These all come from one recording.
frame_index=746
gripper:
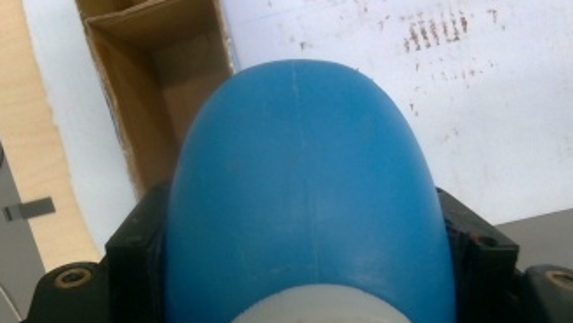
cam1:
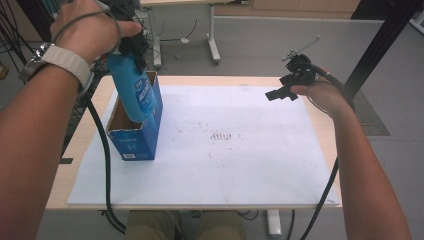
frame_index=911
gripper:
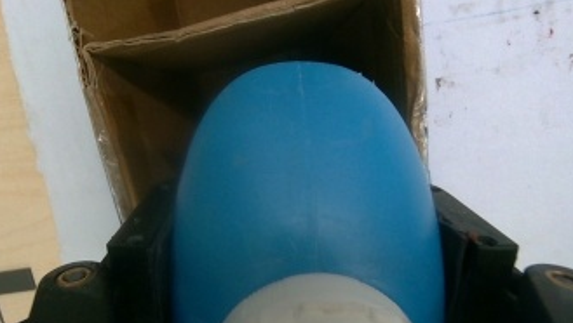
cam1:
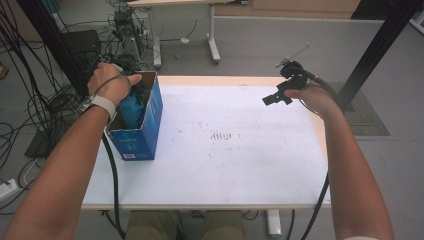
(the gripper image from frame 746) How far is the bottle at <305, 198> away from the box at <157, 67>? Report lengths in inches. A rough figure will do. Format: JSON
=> {"answer_in": 16}
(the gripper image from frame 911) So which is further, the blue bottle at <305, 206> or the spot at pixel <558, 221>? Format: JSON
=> {"answer": "spot at pixel <558, 221>"}
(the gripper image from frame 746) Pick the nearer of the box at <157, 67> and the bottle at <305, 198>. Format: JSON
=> {"answer": "bottle"}
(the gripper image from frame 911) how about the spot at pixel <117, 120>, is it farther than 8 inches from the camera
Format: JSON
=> {"answer": false}
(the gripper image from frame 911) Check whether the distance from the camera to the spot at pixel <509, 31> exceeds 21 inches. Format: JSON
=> {"answer": false}
